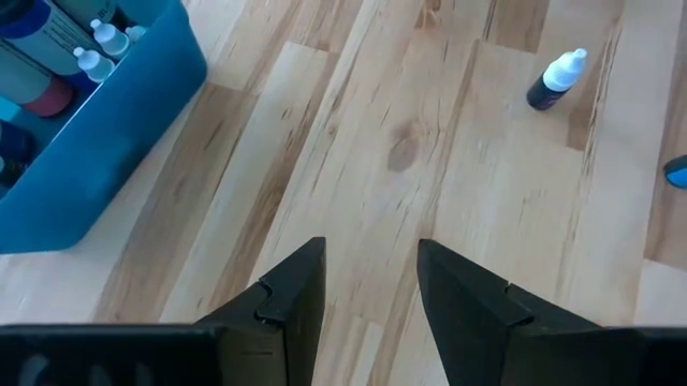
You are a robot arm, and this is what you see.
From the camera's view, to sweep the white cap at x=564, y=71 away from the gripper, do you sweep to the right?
Yes
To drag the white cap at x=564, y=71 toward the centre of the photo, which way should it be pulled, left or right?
Left
